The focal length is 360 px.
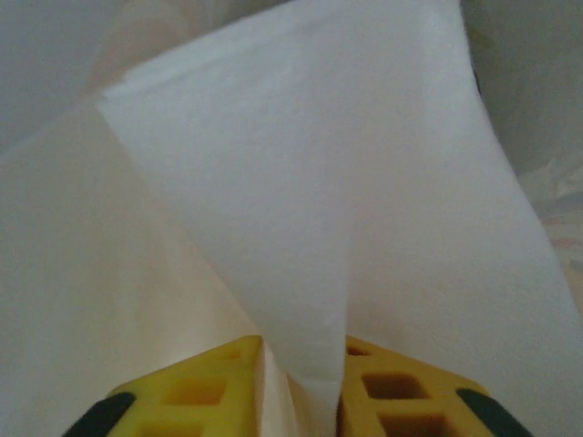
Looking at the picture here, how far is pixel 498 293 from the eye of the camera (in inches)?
4.38

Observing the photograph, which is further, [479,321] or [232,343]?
[479,321]

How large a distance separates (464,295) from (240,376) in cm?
7.8

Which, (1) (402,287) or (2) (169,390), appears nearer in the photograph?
(2) (169,390)

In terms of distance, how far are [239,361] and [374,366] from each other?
2.8 centimetres

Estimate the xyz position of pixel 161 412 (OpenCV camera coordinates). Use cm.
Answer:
(-2.1, 3.2, 5.9)

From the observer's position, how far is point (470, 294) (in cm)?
11.2

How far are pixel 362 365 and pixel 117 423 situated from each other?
4.5cm

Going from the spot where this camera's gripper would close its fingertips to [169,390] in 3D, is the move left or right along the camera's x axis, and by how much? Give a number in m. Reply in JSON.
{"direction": "left", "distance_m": 0.024}

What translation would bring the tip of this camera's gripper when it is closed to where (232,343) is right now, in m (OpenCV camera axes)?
(-0.014, -0.006, -0.008)

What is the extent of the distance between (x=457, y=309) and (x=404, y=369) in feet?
0.17

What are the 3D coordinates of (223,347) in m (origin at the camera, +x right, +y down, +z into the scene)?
(-0.015, 0.029, 0.082)

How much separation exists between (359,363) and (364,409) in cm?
1.5

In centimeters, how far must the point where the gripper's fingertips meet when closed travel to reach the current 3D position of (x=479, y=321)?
6.2

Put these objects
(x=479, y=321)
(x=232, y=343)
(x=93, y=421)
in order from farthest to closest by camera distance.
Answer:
(x=479, y=321), (x=232, y=343), (x=93, y=421)

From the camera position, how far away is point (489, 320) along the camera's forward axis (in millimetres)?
111

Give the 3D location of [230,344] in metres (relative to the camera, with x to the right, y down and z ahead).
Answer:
(-0.013, 0.029, 0.084)

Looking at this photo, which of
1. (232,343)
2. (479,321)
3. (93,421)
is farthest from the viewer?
(479,321)

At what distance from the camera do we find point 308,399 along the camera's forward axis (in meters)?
0.07

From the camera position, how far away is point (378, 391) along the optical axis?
72 millimetres

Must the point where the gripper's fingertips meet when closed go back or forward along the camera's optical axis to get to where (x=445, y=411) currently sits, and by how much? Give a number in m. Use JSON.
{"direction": "back", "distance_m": 0.036}

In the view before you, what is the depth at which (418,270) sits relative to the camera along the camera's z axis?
0.11 m

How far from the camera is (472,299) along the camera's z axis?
11.2cm

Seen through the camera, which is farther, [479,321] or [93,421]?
[479,321]

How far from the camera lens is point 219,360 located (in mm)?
75

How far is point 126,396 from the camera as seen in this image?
2.47 inches

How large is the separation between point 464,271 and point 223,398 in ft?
0.28
